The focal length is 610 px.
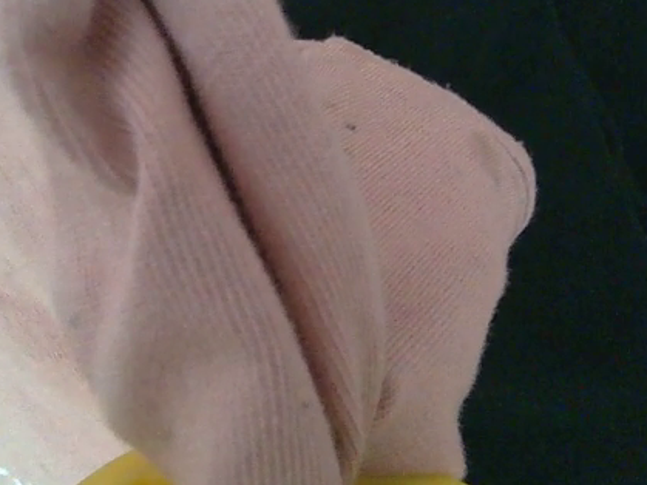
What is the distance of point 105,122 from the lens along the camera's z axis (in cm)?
6.1

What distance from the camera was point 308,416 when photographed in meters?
0.060

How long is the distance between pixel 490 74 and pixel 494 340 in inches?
3.86

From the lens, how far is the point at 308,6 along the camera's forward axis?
0.660 ft

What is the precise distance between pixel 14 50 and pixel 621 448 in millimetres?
242

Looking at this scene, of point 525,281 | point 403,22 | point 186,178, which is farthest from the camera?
point 525,281

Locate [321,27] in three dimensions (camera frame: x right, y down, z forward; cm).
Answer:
(-0.1, -7.3, 20.2)

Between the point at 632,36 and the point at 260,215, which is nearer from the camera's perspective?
the point at 260,215

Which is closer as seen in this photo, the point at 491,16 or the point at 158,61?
the point at 158,61

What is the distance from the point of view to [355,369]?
64mm

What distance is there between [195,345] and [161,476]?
0.021 m

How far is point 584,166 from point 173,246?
20.5 cm

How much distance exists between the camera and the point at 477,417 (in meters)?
0.232

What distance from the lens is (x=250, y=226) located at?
0.062 meters

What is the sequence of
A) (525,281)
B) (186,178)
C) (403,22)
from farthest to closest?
1. (525,281)
2. (403,22)
3. (186,178)

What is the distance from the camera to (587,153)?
22.9cm

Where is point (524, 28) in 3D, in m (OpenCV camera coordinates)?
(0.073, -0.078, 0.222)

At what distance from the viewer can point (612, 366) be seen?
9.06 inches

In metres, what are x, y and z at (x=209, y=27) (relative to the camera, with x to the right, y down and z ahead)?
(-0.012, -0.022, 0.060)

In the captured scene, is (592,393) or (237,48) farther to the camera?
(592,393)

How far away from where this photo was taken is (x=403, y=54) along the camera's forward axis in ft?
0.698

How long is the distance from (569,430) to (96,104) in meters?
0.222
